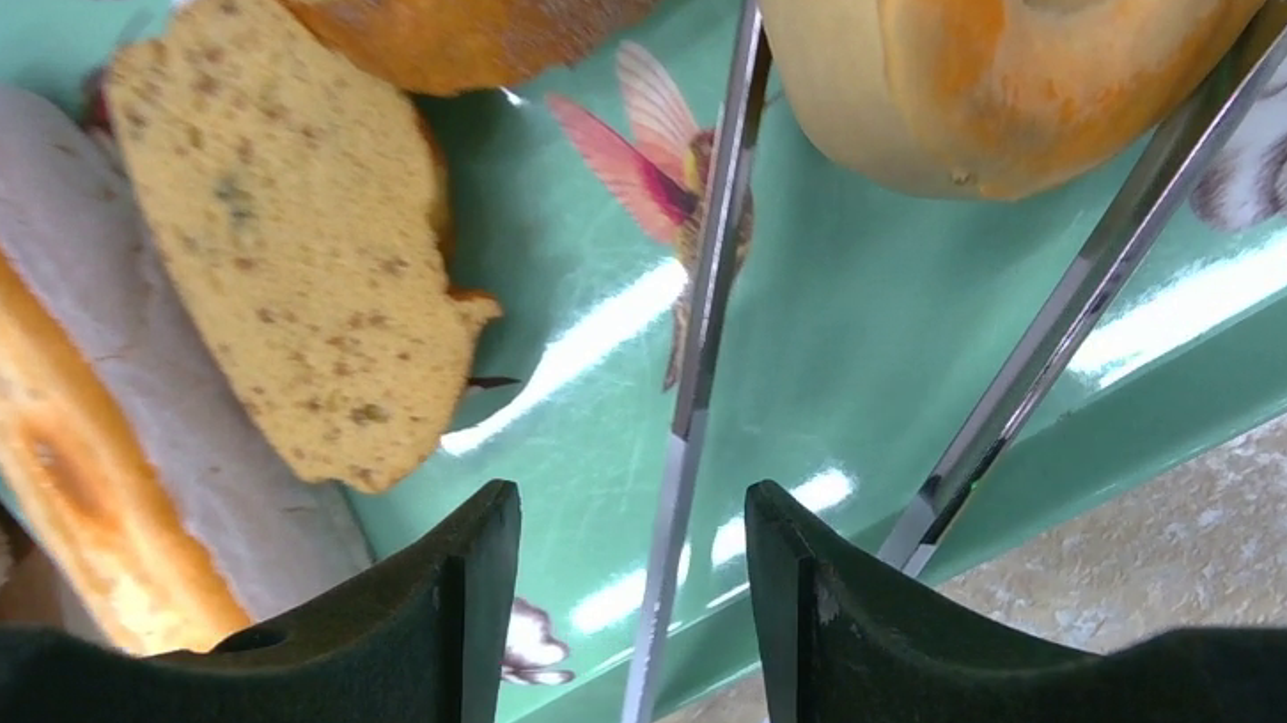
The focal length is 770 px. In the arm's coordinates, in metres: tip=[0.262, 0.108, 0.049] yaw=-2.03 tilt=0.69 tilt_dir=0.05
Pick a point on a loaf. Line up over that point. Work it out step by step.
Loaf: pixel (289, 179)
Where the gripper would land: (665, 464)
Error right in the picture ≈ -0.078 m
Error up in the picture ≈ 0.059 m
Picture right, in the arm's axes = (cos(yaw), sin(yaw)) = (cos(-2.03), sin(-2.03)) = (-0.443, -0.896)
Picture up, in the arm's axes = (-sin(yaw), cos(yaw)) = (0.896, -0.443)
Move = error right · picture right + error up · picture up = -0.078 · (-0.443, -0.896) + 0.059 · (0.896, -0.443) = (0.087, 0.044) m
Goal = tip + move = (0.262, 0.108) + (0.087, 0.044) = (0.349, 0.152) m
Distance to move = √(0.087² + 0.044²) = 0.097 m
Lined up before the move (within 0.02 m)? 0.097 ≥ 0.02, so no
